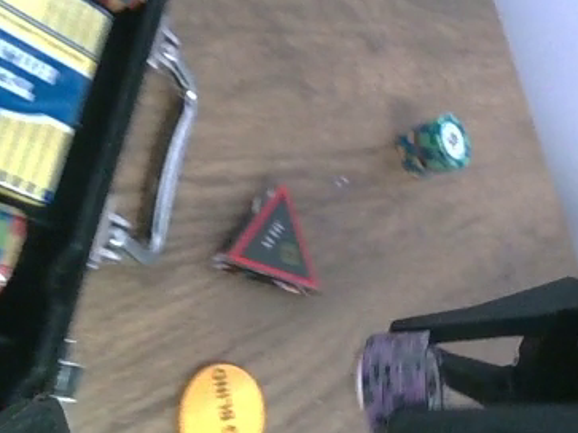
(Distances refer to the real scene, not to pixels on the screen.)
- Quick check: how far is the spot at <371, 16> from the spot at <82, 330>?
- 0.318 metres
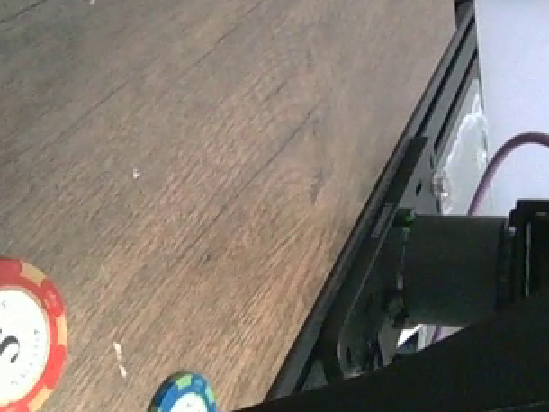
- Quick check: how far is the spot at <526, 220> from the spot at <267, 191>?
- 0.157 metres
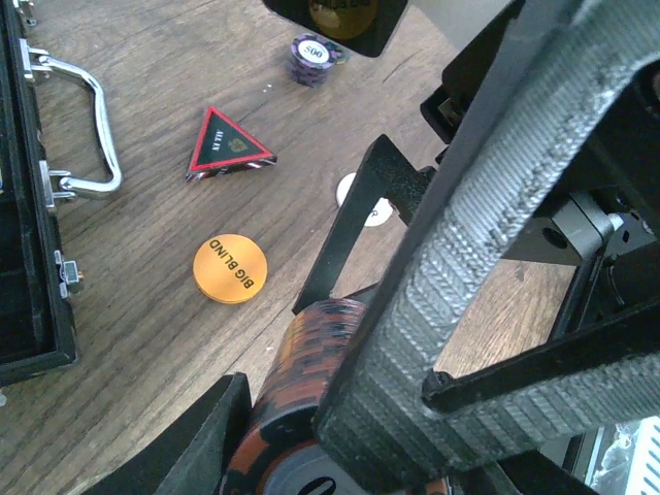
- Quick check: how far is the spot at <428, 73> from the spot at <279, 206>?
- 0.235 metres
